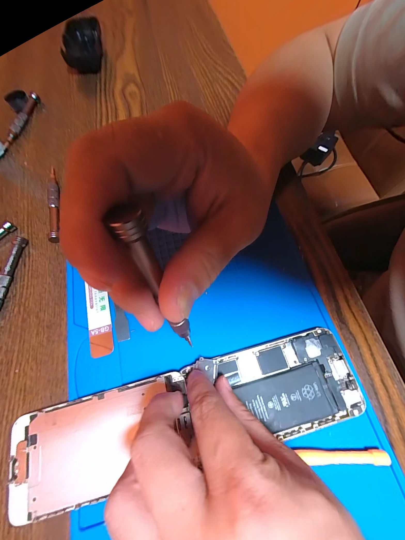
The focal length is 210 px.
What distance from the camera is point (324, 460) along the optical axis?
5.77 inches

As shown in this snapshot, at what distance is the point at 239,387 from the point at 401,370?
0.24 metres

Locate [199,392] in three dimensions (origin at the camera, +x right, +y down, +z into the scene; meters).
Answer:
(-0.002, 0.077, 0.130)

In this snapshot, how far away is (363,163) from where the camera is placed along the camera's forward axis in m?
0.62

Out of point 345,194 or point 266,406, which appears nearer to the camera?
point 266,406

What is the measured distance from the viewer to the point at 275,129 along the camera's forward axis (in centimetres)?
22.8

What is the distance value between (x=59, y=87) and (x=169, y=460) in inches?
18.75

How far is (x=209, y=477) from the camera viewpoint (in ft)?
0.30

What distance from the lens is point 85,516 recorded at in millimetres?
139

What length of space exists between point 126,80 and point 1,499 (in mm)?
485

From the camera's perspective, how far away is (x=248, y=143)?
0.24 metres

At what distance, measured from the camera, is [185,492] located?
3.48 inches

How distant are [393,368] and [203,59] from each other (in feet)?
1.63

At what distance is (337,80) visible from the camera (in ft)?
0.72

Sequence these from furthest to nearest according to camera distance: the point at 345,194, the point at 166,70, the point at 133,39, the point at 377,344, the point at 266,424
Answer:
the point at 345,194, the point at 133,39, the point at 166,70, the point at 377,344, the point at 266,424

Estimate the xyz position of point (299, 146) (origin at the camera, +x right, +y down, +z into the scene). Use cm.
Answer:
(11.2, -14.2, 23.8)

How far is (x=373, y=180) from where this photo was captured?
0.63 meters

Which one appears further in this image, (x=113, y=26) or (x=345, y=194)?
(x=345, y=194)

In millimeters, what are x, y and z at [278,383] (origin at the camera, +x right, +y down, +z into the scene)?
(61, 90, 166)

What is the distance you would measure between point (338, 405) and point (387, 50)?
30.9 centimetres

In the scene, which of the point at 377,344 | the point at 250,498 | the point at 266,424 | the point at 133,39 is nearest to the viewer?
the point at 250,498

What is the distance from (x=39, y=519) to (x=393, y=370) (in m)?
0.28

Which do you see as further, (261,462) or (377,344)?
(377,344)
